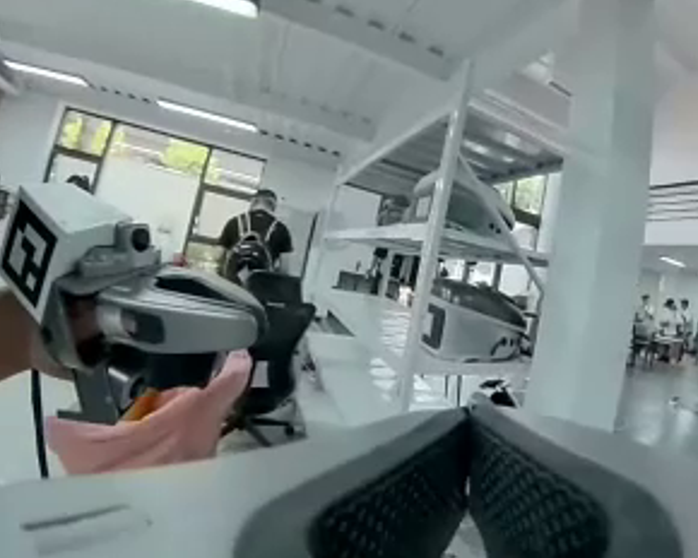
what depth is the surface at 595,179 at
936 millimetres
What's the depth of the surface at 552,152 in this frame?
1213 millimetres
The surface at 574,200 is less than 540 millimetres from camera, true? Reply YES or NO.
NO
